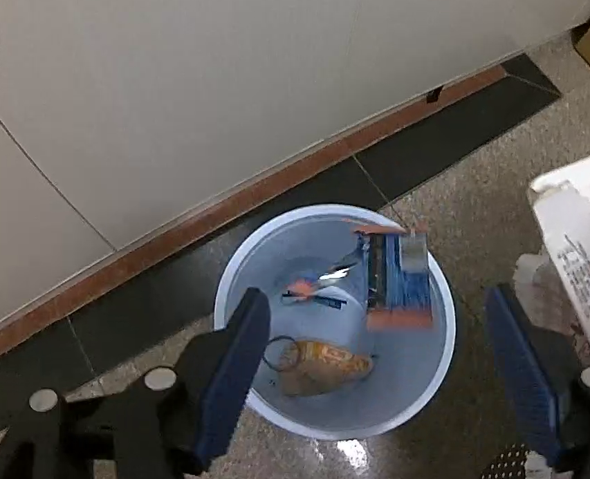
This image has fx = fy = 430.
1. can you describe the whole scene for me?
a round light blue bin sits on a speckled floor beside a pale wall or panel with a dark and reddish-brown border along its base. inside the bin are a crumpled tan and orange packet and some small scraps, and a blurry blue and orange wrapper appears over it. dark gripper fingers reach in from the bottom, and something white with print on it is at the right edge.
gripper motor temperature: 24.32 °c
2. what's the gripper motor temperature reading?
24.32 °c
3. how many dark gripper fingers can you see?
there are two dark gripper fingers in view.
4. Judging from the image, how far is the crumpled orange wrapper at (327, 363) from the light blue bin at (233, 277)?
25.7 centimetres.
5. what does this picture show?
a light blue round bin on the floor with a few wrappers and bits of trash in it, seen from above between a gripper's fingers.
